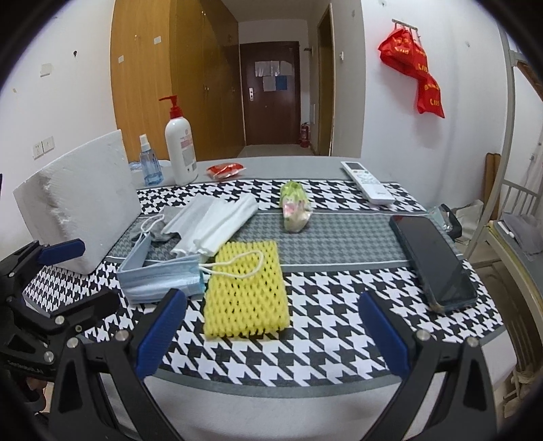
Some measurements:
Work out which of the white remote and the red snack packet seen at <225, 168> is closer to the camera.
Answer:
white remote
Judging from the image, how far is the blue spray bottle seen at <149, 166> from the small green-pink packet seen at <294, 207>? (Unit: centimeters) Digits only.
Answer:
38.0
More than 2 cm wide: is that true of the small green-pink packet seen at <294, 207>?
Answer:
yes
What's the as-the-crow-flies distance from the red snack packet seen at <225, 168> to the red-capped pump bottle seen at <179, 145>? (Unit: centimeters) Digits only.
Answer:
10.9
